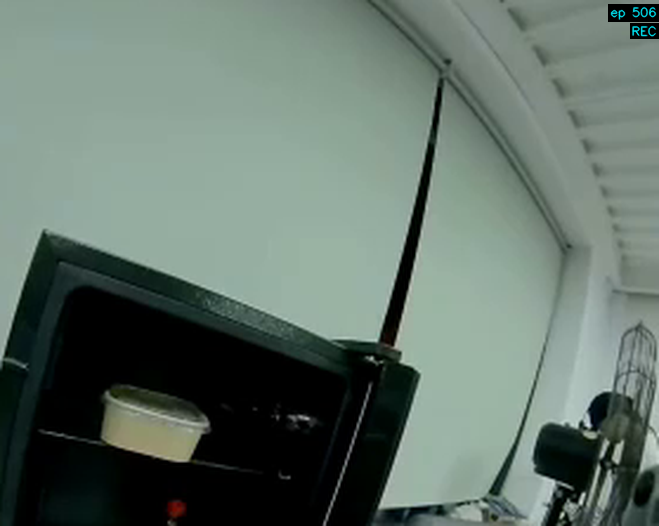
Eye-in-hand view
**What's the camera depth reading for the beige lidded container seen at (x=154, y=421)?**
0.9 ft

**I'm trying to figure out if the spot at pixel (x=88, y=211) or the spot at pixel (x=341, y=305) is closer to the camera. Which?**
The spot at pixel (x=88, y=211)

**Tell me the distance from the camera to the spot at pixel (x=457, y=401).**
5.3 ft

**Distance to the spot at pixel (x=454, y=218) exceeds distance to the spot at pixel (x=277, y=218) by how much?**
2.1 ft

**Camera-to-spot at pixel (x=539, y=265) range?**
8.1 ft

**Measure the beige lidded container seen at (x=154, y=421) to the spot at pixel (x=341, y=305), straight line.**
3.1 ft

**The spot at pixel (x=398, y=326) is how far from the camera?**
4.4 ft

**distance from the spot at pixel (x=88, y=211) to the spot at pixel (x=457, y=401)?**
5.5 ft

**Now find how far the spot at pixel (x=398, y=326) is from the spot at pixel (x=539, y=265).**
5.5 ft

